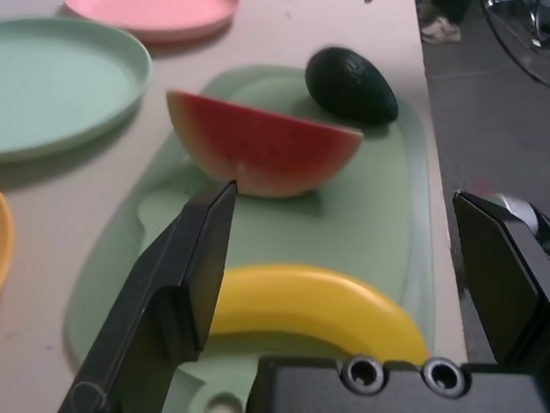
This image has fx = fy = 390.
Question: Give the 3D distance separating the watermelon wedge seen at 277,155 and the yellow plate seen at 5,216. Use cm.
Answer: In the real scene, the watermelon wedge seen at 277,155 and the yellow plate seen at 5,216 are separated by 16.2 cm, point to point.

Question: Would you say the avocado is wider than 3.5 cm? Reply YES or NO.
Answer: YES

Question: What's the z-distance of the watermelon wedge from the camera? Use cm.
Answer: In camera coordinates, the watermelon wedge has a depth of 25.5 cm.

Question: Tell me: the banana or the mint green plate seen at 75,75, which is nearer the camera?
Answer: Of the banana and the mint green plate seen at 75,75, the shallower in depth is the banana.

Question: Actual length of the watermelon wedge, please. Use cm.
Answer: Based on the photo, the length of the watermelon wedge is estimated at 10.9 cm.

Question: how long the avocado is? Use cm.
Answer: Measured end to end, the avocado is approximately 9.3 cm.

